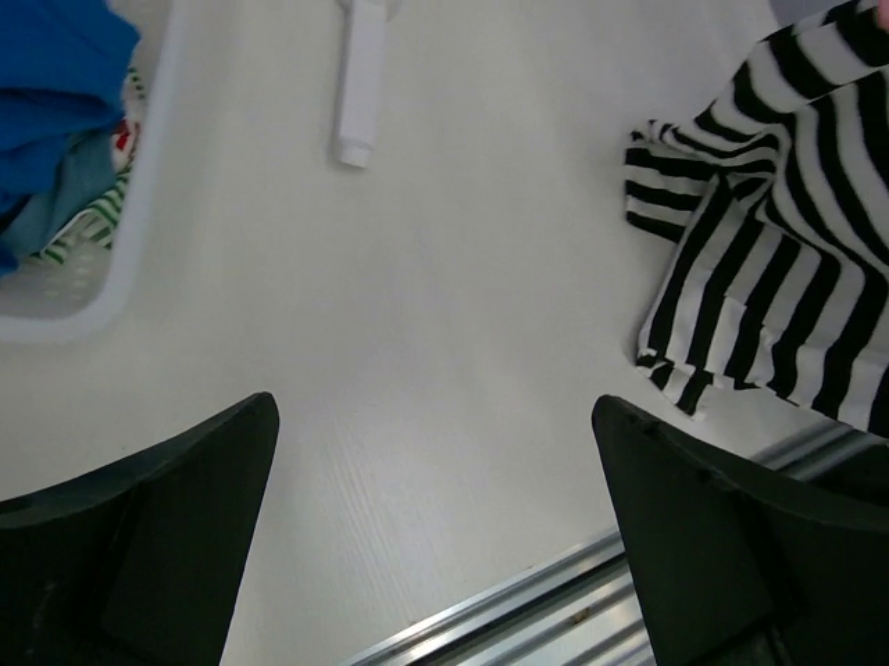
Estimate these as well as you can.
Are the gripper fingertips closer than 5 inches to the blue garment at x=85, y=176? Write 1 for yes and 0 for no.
0

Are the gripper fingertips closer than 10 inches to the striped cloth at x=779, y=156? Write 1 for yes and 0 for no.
0

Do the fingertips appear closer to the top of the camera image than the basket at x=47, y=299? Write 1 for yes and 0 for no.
0

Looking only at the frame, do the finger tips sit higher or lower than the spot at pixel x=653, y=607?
higher

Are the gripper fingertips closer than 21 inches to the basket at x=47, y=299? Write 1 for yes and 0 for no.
1

